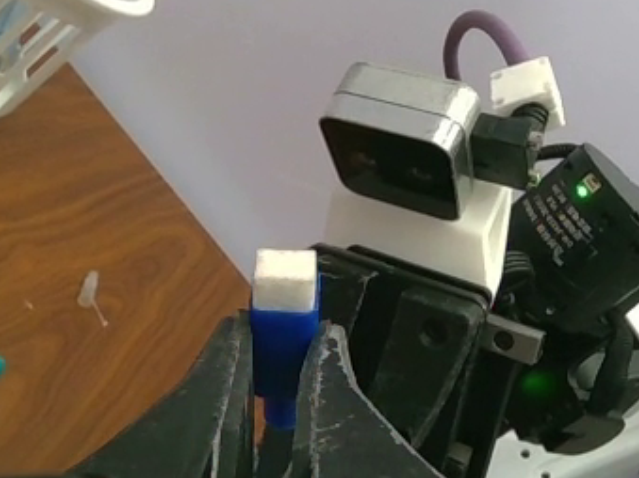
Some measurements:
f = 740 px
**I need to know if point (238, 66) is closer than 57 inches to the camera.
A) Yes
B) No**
A) Yes

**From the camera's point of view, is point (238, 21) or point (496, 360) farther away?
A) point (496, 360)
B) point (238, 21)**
B) point (238, 21)

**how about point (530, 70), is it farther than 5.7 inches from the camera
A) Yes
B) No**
A) Yes

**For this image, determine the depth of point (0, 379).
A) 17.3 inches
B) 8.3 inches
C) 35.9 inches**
A) 17.3 inches

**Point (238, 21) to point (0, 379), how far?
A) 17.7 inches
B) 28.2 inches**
A) 17.7 inches

